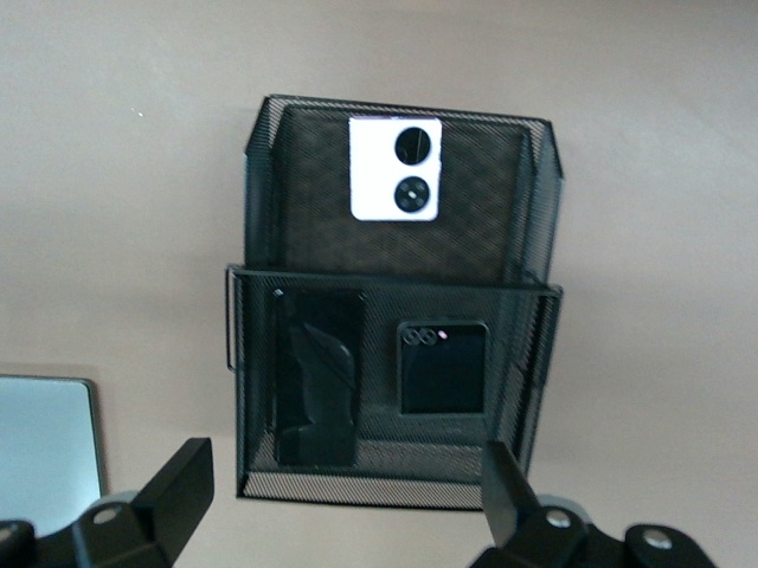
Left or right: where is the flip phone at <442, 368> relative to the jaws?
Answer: Right.
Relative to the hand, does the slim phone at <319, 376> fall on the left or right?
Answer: Left.
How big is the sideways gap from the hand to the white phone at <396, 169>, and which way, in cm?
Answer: 2.5cm to the right.
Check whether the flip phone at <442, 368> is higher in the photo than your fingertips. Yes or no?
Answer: Yes.
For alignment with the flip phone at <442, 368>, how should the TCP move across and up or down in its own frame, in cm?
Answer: 6.1cm to the right / 3.0cm down.
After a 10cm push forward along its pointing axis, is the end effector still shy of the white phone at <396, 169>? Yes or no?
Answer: Yes.
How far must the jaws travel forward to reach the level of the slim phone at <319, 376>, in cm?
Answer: Approx. 21.3cm.
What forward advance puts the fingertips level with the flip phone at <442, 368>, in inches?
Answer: Approx. 7.9in.
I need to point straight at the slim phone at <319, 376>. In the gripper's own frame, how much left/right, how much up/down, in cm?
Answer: 3.9cm to the left / 4.0cm down.
